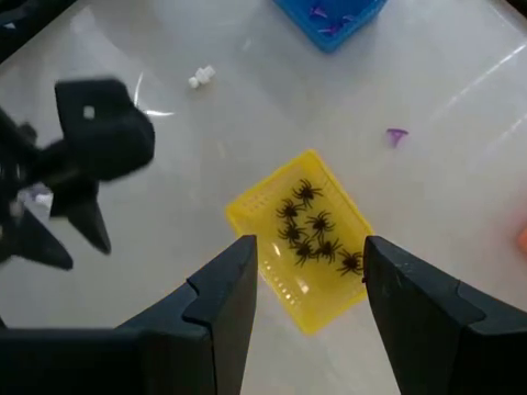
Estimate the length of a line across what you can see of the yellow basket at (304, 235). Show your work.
Physical size ≈ 15.3 cm
Opposite edges: (266, 178), (353, 304)
Size in the image = √((353 − 266)² + (304 − 178)²) = 153 px
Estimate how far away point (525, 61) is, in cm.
41.5
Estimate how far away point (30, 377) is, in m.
0.034
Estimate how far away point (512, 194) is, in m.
0.395
